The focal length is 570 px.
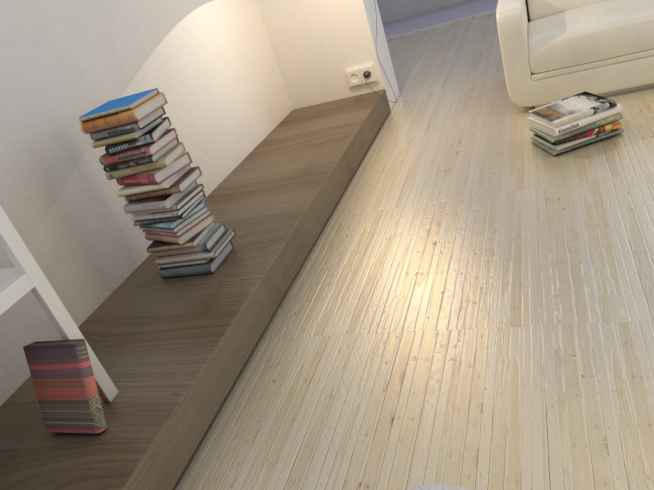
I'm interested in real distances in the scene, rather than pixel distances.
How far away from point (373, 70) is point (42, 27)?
7.15 ft

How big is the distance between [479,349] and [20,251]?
4.18ft

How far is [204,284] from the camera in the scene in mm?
2150

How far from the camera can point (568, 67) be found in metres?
2.94

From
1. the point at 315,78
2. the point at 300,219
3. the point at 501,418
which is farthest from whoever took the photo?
the point at 315,78

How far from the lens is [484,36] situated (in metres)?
5.07

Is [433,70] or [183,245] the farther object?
[433,70]

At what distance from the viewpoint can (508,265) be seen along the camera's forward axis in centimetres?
195

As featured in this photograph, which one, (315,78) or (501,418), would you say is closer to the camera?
(501,418)

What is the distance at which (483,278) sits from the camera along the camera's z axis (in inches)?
75.8

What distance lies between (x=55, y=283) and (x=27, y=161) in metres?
0.45

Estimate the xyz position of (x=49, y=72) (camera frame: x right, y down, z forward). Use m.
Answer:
(-1.06, -0.66, 2.17)

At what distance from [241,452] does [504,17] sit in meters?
2.49

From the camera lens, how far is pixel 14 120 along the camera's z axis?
2.00 metres

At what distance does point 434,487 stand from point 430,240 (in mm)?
1922

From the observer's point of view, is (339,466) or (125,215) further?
(125,215)

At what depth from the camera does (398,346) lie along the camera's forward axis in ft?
5.77

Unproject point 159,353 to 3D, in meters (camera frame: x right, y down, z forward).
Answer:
(-0.54, 0.35, 1.82)

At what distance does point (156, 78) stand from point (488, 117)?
1.83m

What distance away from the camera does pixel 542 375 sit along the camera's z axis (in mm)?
1482

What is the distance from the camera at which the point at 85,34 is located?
7.73 ft

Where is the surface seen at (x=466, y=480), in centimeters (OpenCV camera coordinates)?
(32, 53, 128)

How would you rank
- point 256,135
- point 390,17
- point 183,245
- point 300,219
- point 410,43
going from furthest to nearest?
point 390,17 > point 410,43 > point 256,135 > point 300,219 > point 183,245
